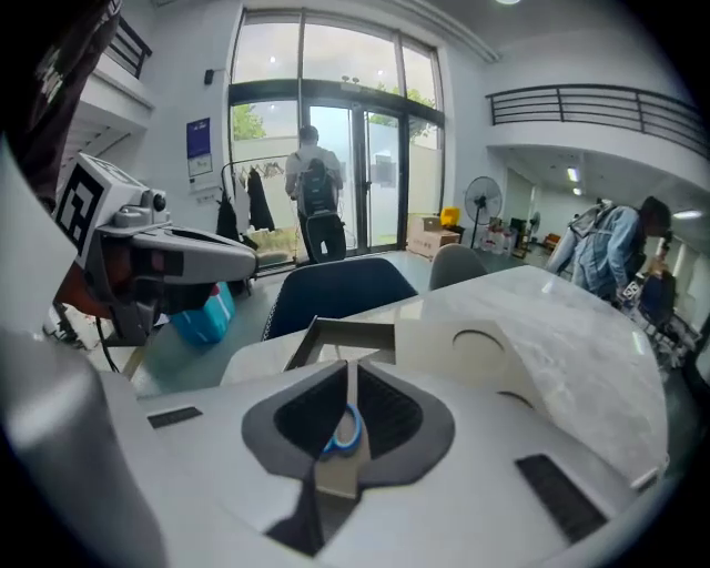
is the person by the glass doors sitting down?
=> no, they're standing up.
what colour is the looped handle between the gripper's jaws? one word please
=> blue
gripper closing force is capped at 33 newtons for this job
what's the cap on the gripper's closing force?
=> the closing force is capped at 33 newtons.
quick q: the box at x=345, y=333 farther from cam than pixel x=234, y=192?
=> No.
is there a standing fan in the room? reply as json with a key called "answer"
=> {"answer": "yes"}
